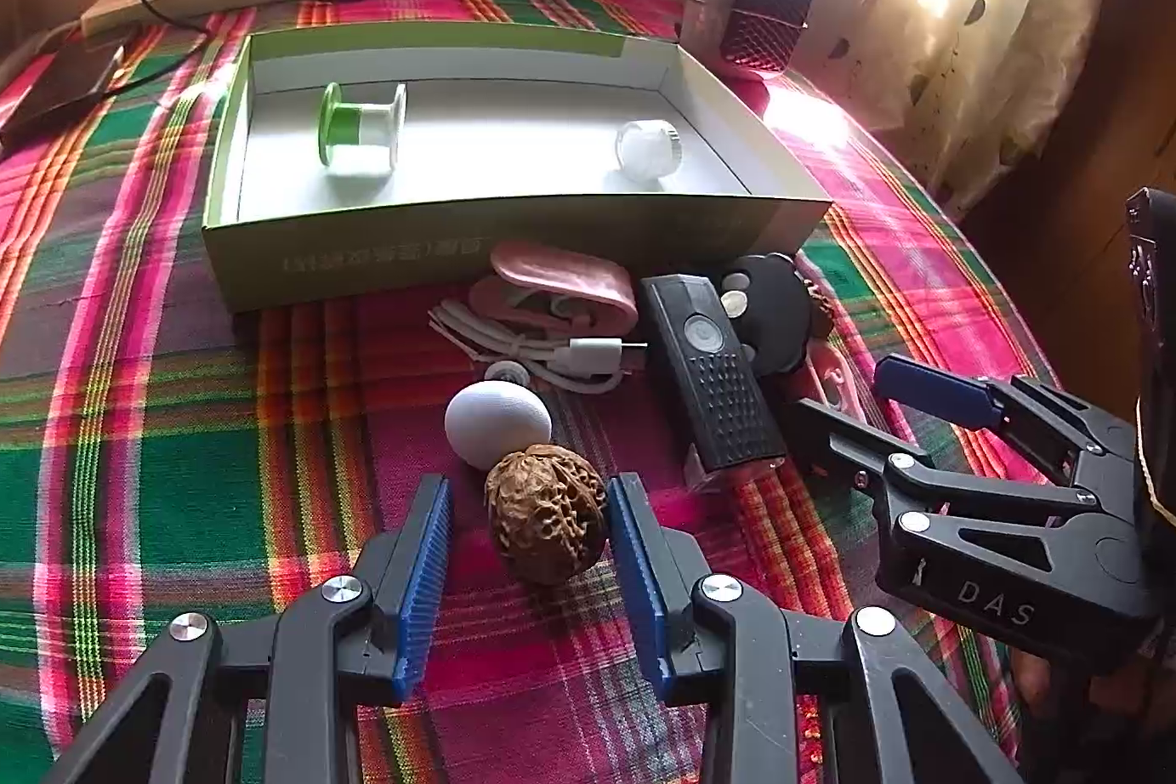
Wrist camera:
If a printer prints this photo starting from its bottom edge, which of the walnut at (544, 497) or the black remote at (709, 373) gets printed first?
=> the walnut
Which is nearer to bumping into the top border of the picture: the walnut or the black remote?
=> the black remote
